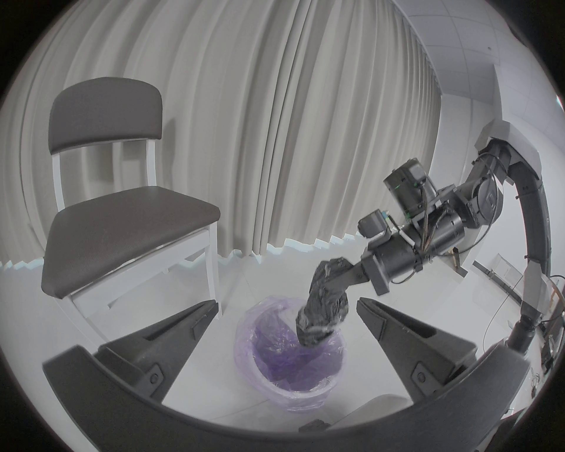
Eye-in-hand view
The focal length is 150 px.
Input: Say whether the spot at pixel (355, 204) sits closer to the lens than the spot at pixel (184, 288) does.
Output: Nope.
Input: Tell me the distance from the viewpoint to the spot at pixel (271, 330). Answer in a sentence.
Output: The photo places the spot at pixel (271, 330) at a depth of 32.9 centimeters.
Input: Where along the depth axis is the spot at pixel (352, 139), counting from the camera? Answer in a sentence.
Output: The spot at pixel (352, 139) sits 87.6 centimeters from the camera.
